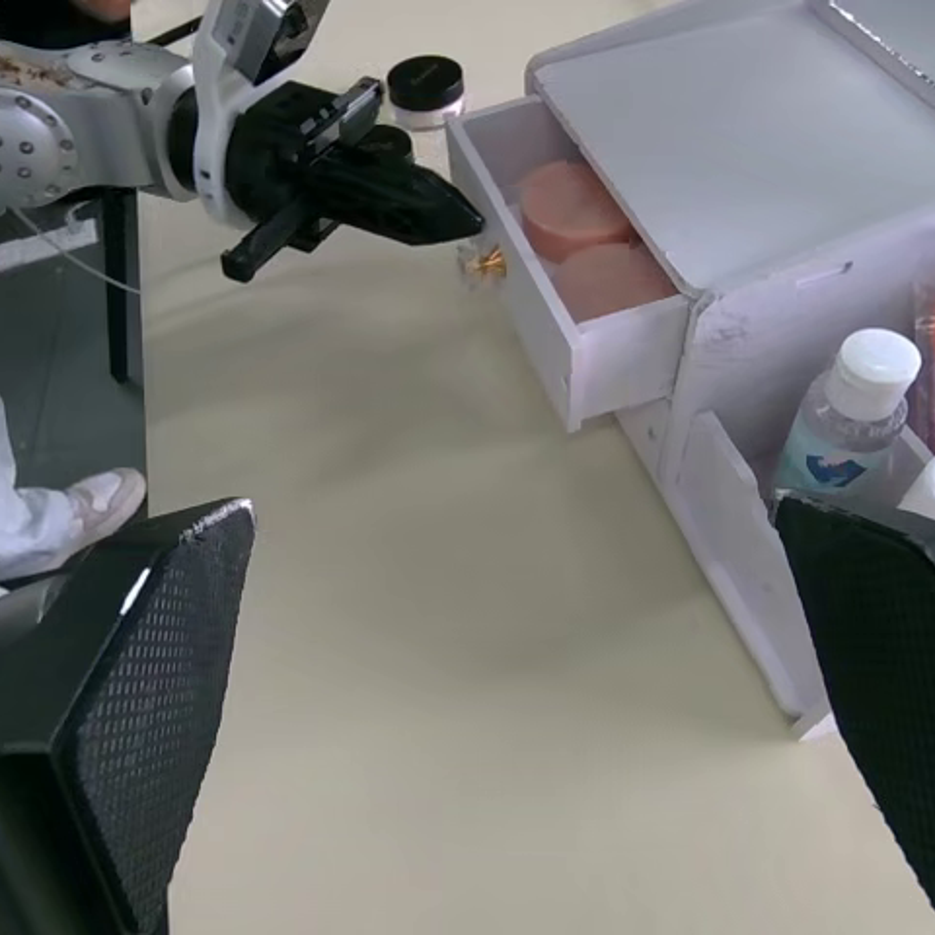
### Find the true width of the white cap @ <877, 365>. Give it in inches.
0.9 in

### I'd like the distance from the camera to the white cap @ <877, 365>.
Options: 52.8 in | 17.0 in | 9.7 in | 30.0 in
9.7 in

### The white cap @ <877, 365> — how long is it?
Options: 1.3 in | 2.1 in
1.3 in

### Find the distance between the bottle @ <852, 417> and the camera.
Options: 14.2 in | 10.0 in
10.0 in

